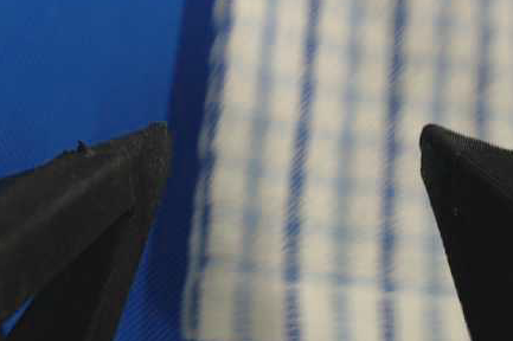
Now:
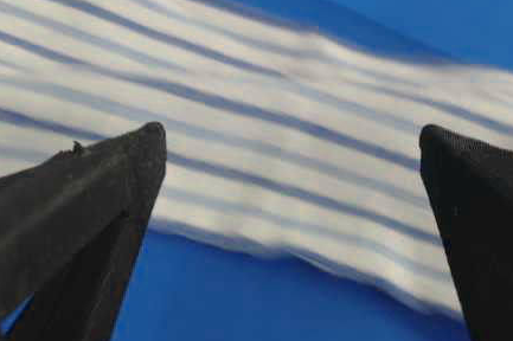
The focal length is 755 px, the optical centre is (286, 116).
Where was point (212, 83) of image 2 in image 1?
out of view
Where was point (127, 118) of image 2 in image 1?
out of view
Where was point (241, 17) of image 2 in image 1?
out of view
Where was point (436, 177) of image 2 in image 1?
on the gripper
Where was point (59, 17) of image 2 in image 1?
out of view
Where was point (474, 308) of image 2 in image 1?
on the gripper
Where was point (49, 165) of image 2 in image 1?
on the gripper
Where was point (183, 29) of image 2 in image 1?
out of view
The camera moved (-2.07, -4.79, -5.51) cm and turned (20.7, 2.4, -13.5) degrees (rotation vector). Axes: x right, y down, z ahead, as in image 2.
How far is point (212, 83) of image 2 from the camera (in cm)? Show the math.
Match in image 1: out of view, so can't triangulate
Depth ≈ 31.6 cm
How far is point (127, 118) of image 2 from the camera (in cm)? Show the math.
Match in image 1: out of view, so can't triangulate
Depth ≈ 29.8 cm
